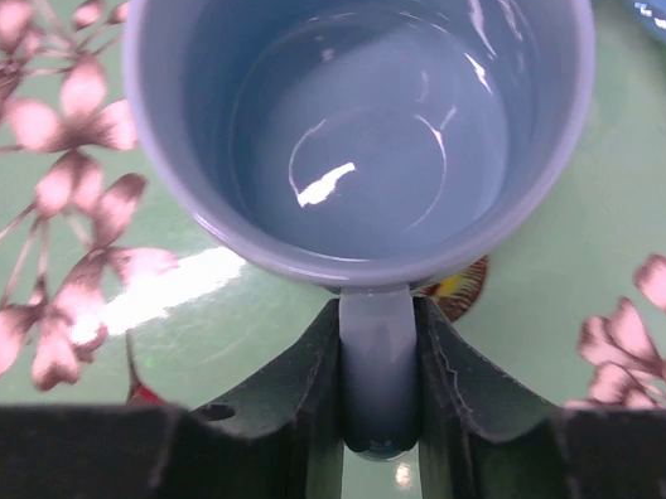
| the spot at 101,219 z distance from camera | 0.192 m. |
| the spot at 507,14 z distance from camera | 0.124 m. |
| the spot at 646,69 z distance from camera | 0.189 m. |
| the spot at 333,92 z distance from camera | 0.146 m. |
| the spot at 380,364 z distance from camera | 0.107 m. |
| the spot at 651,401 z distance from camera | 0.180 m. |
